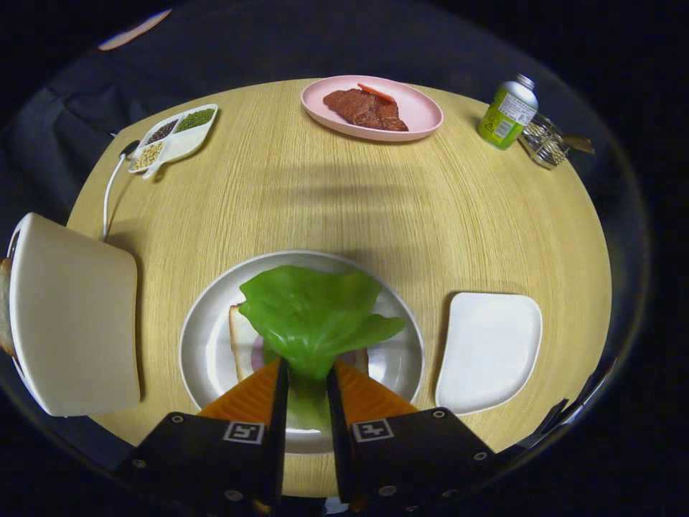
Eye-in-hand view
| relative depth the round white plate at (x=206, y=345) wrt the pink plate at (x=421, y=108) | -0.12 m |
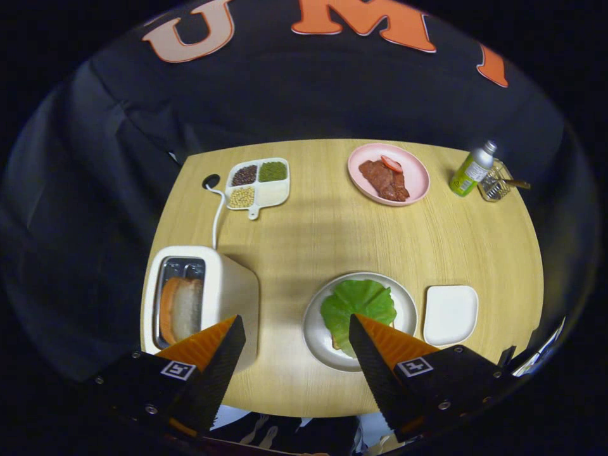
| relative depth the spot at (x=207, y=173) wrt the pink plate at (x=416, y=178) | 0.10 m |
